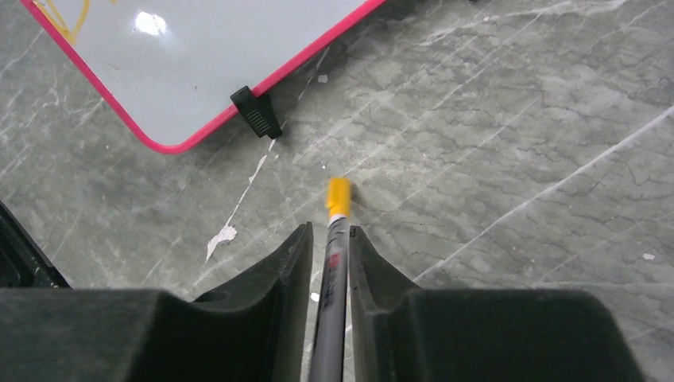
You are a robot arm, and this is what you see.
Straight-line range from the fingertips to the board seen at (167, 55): 0.16 meters.
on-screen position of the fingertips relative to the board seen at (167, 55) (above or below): Below.
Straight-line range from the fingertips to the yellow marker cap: 0.05 meters.
